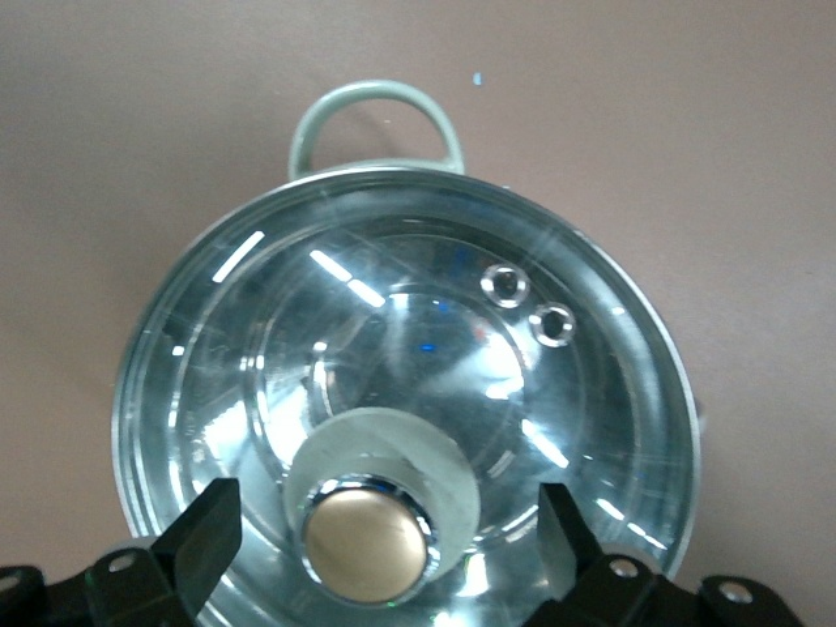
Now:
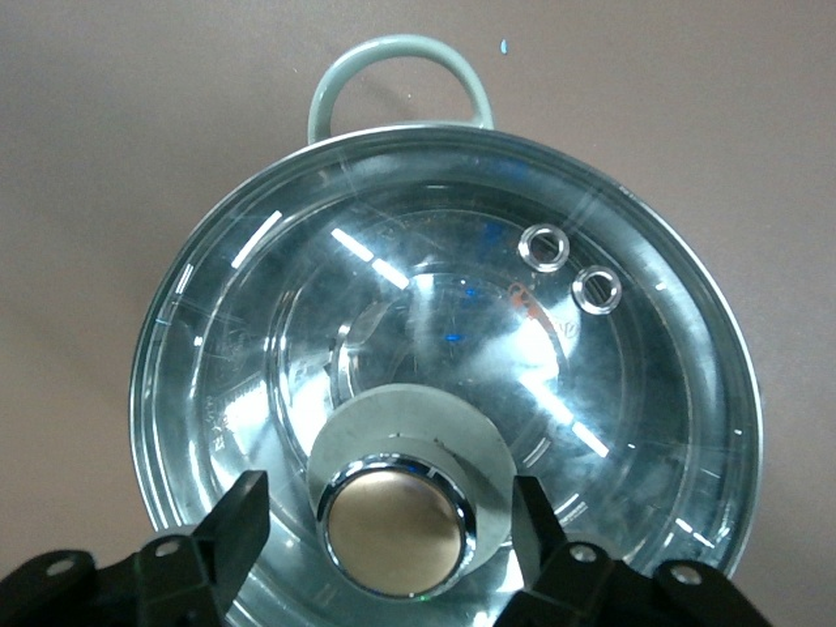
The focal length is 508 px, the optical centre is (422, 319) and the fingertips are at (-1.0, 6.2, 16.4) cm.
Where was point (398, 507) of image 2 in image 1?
[369, 523]
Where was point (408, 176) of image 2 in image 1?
[384, 211]
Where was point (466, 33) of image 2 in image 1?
[443, 64]
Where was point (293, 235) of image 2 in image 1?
[274, 259]
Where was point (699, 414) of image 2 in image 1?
[645, 435]
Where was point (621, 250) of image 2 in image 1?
[576, 283]
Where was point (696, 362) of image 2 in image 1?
[642, 386]
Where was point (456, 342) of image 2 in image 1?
[427, 359]
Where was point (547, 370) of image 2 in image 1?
[514, 383]
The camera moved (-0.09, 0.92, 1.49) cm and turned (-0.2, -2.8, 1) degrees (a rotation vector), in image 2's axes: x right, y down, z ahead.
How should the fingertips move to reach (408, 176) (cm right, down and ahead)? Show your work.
Same point in image 1: (384, 211)
Lens distortion: small
Corrected for the turn = (384, 211) rotated by (0.2, 2.8, -1) degrees = (407, 210)
Parallax in y = 210 − 176 = 34 px
Pixels from centre = 210 − 319 = -109 px
Depth = (focal length × move down − pixels from centre × move ahead) / parallax = (508 × 0.92 − (-109) × 1.49) / 34 = (467.36 − (-162.41)) / 34 = 629.77 / 34 = 18.5 cm
Right of the camera = (x − centre x) × depth / focal length = (408 − 422) × 18.5 / 508 = -0.5 cm
Down from the camera = (y − centre y) × depth / focal length = (176 − 319) × 18.5 / 508 = -5.2 cm
From the fingertips = (right, down, depth) − fingertips = (-0.5, -5.2, 18.5) − (-1.0, 6.2, 16.4) = (0.5, -11.4, 2.1) cm
Between the fingers? no
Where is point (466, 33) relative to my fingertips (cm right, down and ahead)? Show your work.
Same point in image 1: (443, 64)
Lens distortion: small, but the parallax is too slight for a reliable depth
Estimated depth ≈ 29.2 cm
Right of the camera ≈ 2.6 cm
Down from the camera ≈ -16.6 cm
From the fingertips = (right, down, depth) − fingertips = (2.6, -16.6, 29.2) − (-1.0, 6.2, 16.4) = (3.6, -22.8, 12.8) cm
Between the fingers? no
